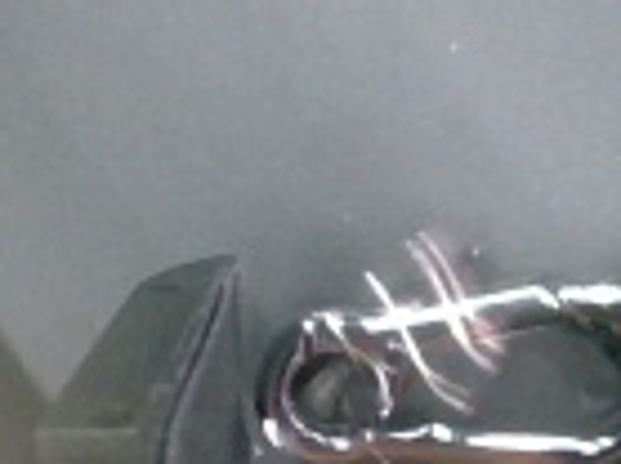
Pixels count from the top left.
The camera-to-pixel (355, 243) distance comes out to 118 mm.
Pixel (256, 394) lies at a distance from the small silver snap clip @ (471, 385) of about 22 mm.
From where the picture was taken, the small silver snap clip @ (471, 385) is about 96 mm away.
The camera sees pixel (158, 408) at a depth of 71 mm.
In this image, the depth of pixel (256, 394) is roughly 98 mm.
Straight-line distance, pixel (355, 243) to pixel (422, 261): 9 mm.
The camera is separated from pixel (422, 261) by 114 mm.
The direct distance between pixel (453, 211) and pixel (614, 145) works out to 21 mm.
